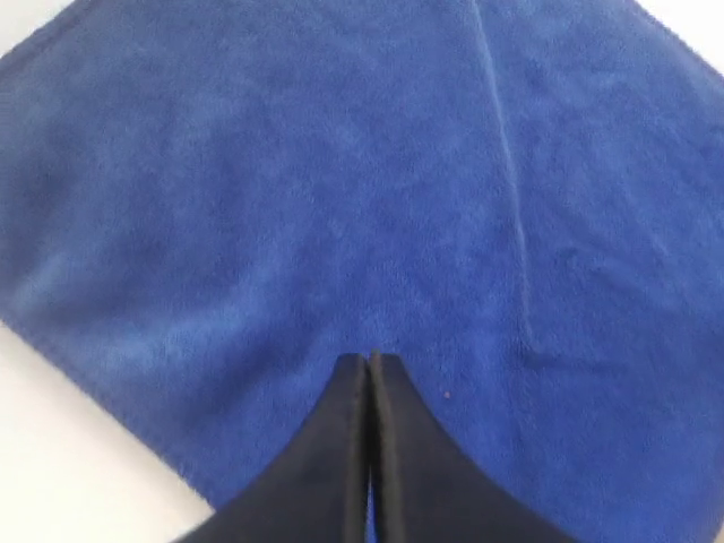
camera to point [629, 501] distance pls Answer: About 0.214 meters.
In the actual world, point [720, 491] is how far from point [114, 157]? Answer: About 0.269 meters.
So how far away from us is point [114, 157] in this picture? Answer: About 0.212 meters.
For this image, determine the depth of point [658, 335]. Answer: About 0.234 meters.
